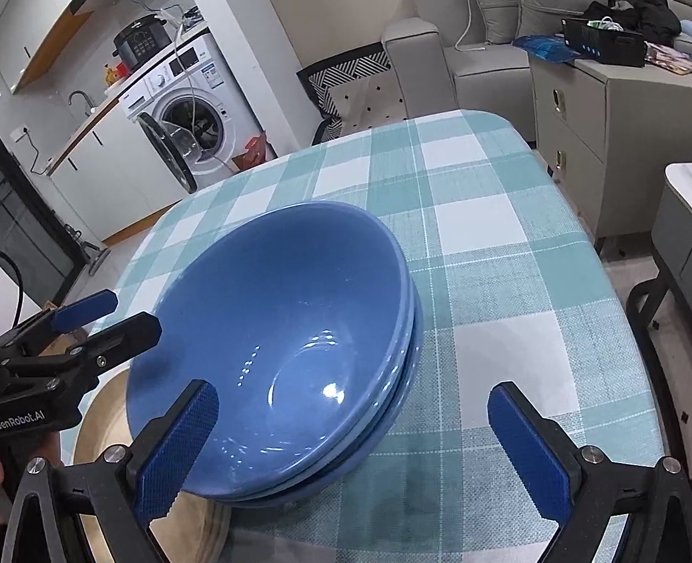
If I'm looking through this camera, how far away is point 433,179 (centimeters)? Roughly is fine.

35 cm

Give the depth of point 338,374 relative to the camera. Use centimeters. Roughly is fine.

19 cm

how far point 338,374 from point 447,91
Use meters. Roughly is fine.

1.07 m

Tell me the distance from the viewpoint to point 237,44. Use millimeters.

1049 mm

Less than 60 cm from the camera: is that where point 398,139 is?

Yep

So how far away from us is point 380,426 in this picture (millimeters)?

110 mm

